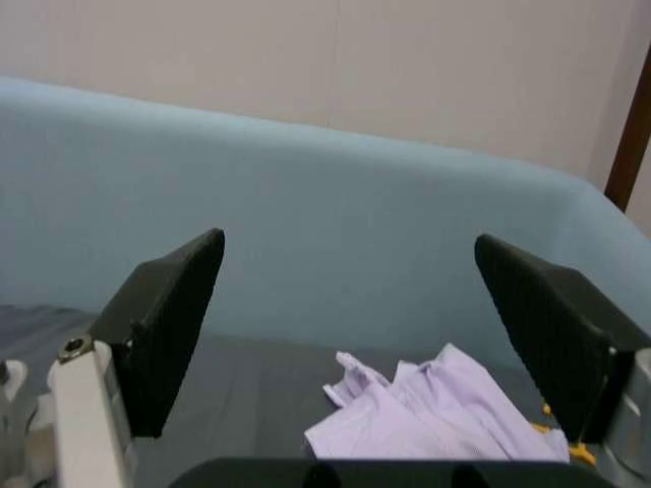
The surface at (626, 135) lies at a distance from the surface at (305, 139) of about 76 centimeters.
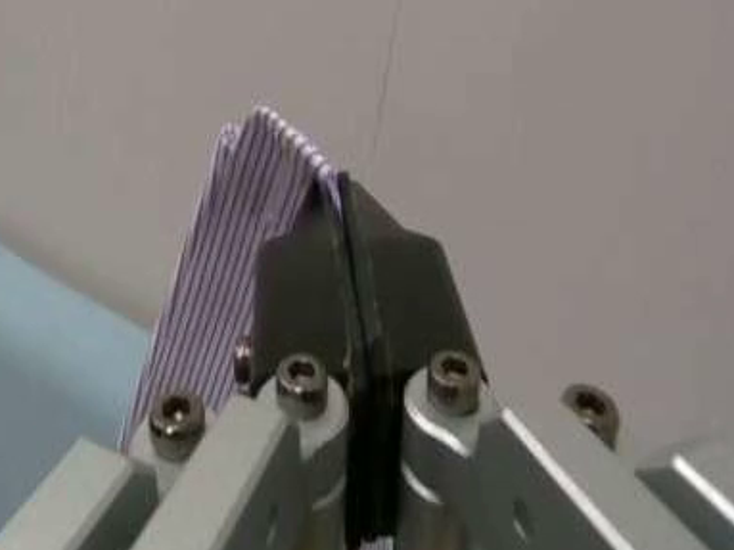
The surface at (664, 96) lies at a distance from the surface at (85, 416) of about 58 centimeters.
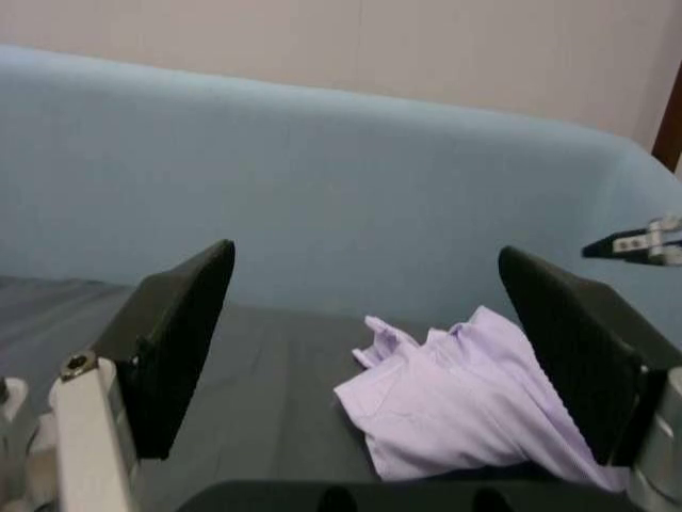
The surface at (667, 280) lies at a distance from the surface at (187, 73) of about 98 centimeters.
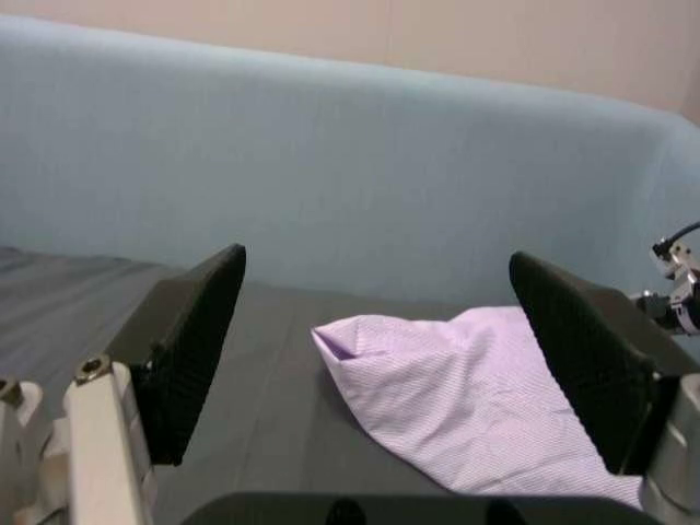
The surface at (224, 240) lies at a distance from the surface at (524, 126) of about 65 centimeters.
